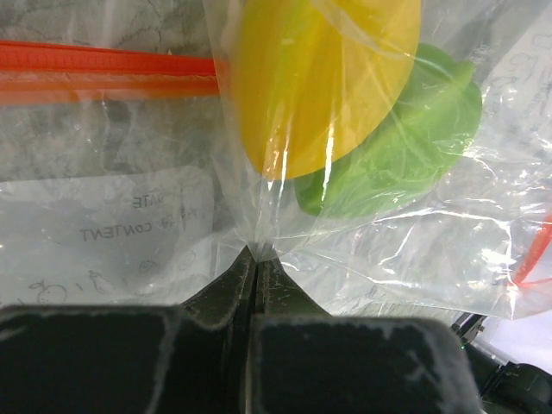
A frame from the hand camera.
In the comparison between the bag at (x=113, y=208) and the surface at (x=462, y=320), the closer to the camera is the bag at (x=113, y=208).
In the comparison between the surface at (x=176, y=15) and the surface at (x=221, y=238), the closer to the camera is the surface at (x=176, y=15).
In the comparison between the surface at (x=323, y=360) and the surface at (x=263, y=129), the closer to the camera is the surface at (x=323, y=360).
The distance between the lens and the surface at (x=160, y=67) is 0.111 metres.
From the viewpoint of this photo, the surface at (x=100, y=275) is 0.125 metres away.
